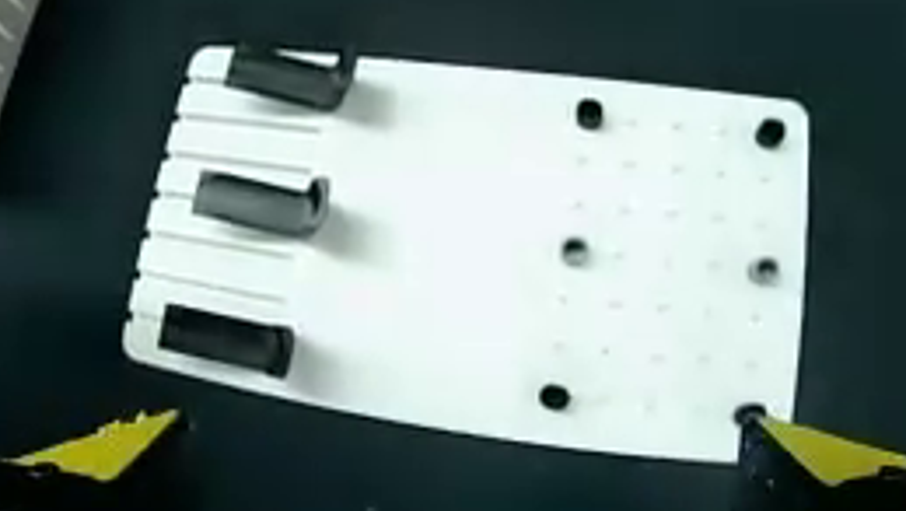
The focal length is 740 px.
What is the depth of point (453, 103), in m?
0.331
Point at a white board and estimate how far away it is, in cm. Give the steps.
Pixel: (435, 306)
Edge pixels: (452, 429), (491, 71)
Apparent size = √((491 - 452)² + (429 - 71)²) = 360 px
Actual size ≈ 15.8 cm
Depth = focal length × actual size / apparent size = 740 × 15.8 / 360 = 32.5 cm
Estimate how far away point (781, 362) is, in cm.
27.7
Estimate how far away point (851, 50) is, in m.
0.323
